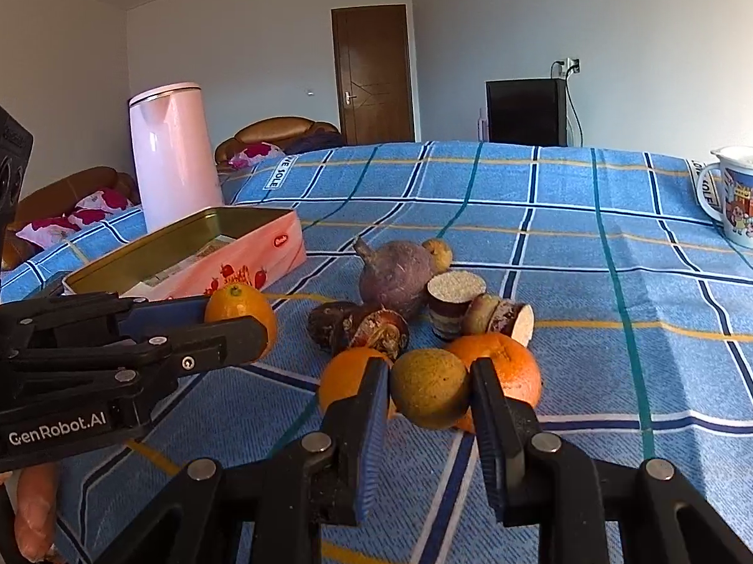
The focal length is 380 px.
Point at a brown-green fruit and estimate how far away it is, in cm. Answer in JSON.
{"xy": [430, 381], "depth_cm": 10.8}
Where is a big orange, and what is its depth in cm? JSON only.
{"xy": [516, 368], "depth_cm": 14.5}
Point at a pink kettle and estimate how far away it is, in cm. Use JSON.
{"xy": [170, 143], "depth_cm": 42.8}
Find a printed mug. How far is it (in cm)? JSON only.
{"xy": [741, 162], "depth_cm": 27.4}
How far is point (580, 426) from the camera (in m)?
0.146
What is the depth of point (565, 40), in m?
1.523
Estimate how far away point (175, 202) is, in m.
0.459
